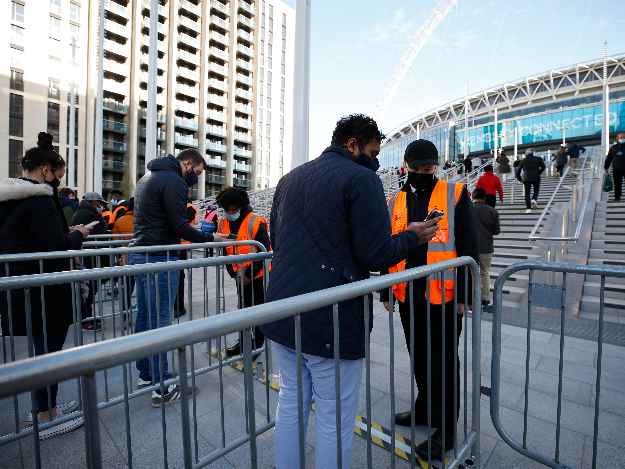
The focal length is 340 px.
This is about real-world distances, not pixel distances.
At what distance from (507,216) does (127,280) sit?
977 centimetres

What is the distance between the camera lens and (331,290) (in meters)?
1.30

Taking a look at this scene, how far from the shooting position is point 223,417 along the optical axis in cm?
233

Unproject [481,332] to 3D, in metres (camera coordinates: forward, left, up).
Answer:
(4.88, -2.41, -1.40)

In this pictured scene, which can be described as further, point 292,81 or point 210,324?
point 292,81

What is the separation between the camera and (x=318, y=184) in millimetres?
1663

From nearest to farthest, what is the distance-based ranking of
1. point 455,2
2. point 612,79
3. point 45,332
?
point 45,332, point 455,2, point 612,79

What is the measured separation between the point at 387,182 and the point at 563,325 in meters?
18.7

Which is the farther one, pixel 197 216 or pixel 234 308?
pixel 197 216

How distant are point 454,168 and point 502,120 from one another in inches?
1350

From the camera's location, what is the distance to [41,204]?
2.51m

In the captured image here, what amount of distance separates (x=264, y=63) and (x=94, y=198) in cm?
6222

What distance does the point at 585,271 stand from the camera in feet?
6.45

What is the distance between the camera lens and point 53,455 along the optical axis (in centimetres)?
226

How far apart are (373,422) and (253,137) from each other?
6074cm

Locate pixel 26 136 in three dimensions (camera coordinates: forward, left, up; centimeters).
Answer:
(3766, 3141, 1073)

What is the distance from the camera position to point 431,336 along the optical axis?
233 centimetres

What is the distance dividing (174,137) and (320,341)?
5424 cm

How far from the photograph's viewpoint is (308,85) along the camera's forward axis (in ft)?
17.2

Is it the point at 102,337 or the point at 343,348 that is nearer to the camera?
the point at 343,348

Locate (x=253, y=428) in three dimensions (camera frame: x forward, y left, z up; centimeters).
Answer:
(115, 20, -65)

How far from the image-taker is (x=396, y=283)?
5.20ft

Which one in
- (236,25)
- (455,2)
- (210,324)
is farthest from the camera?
(236,25)
